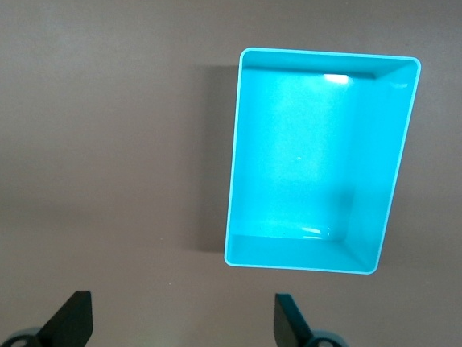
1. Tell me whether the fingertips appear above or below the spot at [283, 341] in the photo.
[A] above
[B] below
[A] above
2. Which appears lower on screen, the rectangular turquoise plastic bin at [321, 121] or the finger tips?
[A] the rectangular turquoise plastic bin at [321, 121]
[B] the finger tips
[B] the finger tips
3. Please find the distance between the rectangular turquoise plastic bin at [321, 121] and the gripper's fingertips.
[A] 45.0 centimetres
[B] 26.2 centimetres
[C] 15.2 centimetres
[A] 45.0 centimetres
